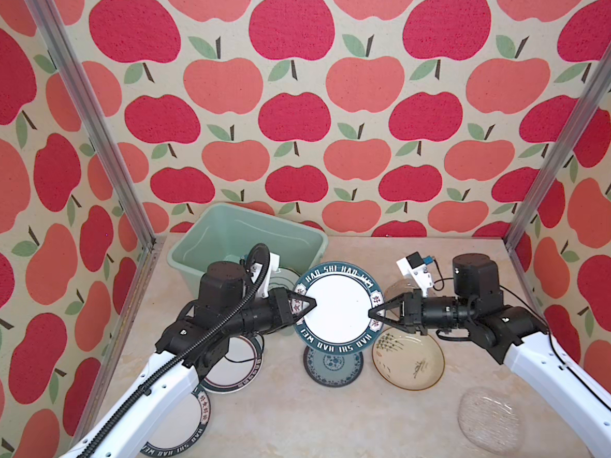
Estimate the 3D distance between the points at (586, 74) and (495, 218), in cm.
43.6
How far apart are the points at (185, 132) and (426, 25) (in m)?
0.630
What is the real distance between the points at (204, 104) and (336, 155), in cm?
36.5
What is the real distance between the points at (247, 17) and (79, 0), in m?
0.335
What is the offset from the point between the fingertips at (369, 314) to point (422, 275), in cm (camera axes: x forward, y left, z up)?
-1.8, -9.5, 7.4
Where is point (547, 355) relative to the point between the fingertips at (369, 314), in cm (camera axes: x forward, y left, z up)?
-20.8, -20.5, -3.3
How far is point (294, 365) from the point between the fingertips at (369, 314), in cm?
31.7
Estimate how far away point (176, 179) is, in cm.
109.7
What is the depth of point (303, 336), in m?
0.683
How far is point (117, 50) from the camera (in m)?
0.840
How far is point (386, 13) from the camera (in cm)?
81.0
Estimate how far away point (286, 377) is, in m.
0.938
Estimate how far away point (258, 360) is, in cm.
94.8
